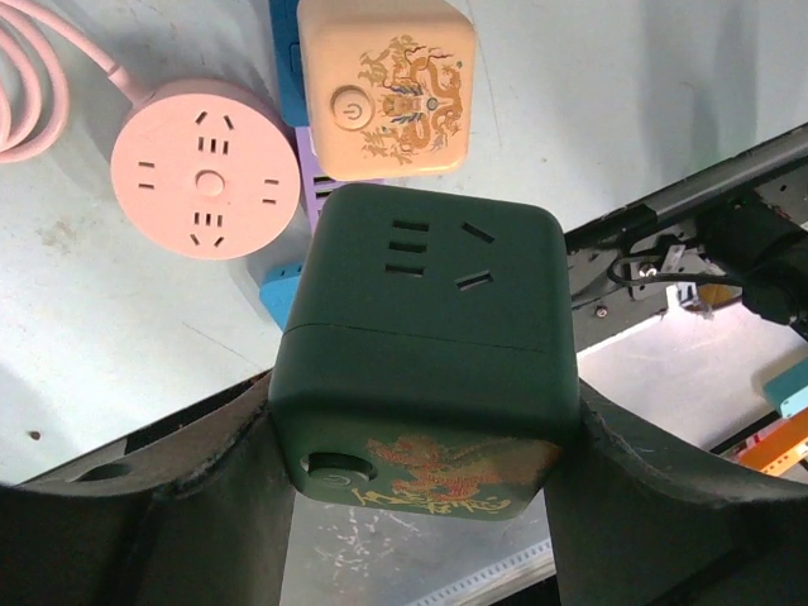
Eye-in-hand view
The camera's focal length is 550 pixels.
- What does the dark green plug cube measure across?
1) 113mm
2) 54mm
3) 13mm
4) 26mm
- 2
